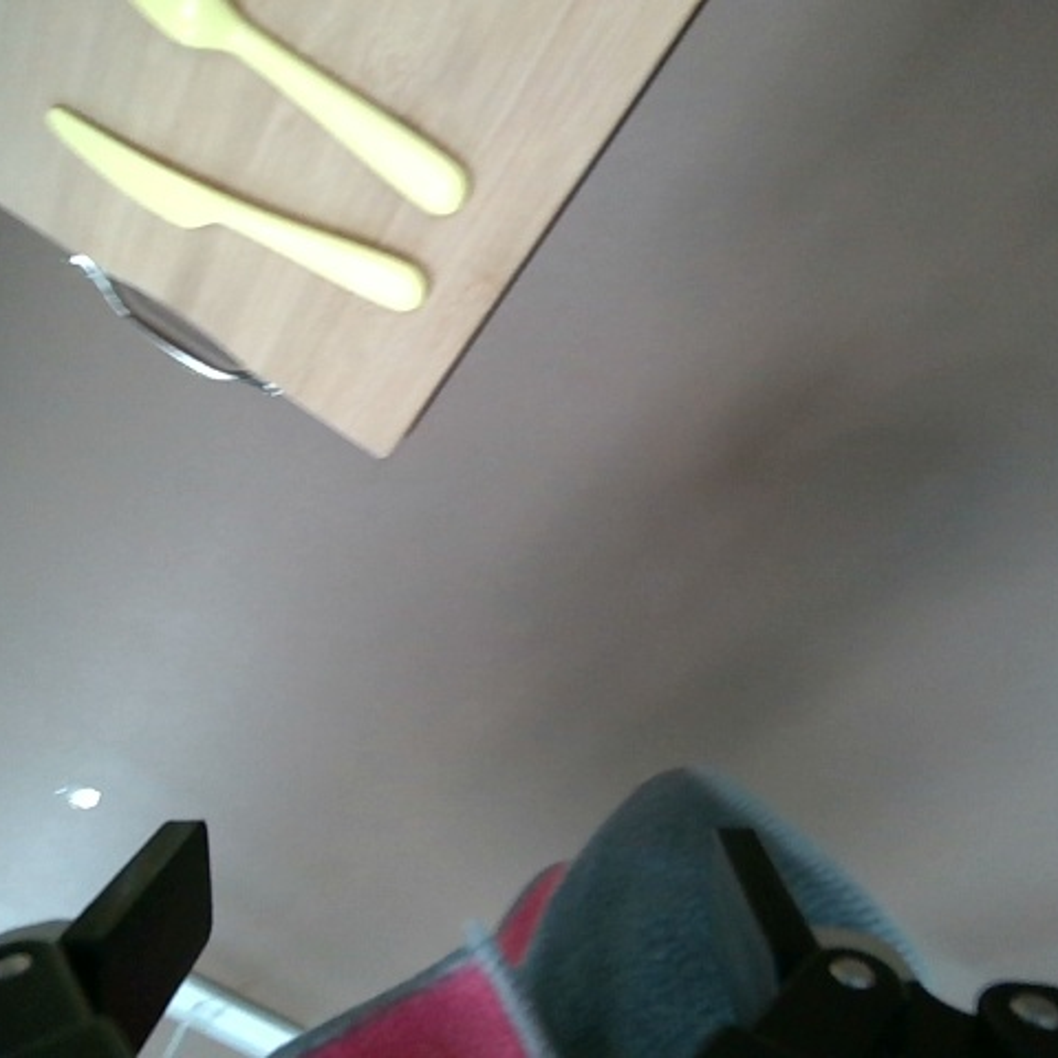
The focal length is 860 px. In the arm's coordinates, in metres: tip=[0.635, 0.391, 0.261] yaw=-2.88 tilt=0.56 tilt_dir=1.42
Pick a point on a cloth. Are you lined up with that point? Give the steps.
Cloth: pixel (662, 937)
Where the gripper would land: (639, 326)
Error right in the picture ≈ 0.039 m
Error up in the picture ≈ -0.026 m
Picture right, in the arm's axes = (cos(yaw), sin(yaw)) = (cos(-2.88), sin(-2.88)) = (-0.966, -0.259)
Picture up, in the arm's axes = (-sin(yaw), cos(yaw)) = (0.259, -0.966)
Move = error right × picture right + error up × picture up = 0.039 × (-0.966, -0.259) + (-0.026) × (0.259, -0.966) = (-0.044, 0.015) m
Target = tip + move = (0.635, 0.391) + (-0.044, 0.015) = (0.591, 0.406) m
Distance to move = √((-0.044)² + 0.015²) = 0.046 m
Lined up (within 0.02 m)? 0.046 ≥ 0.02, so no
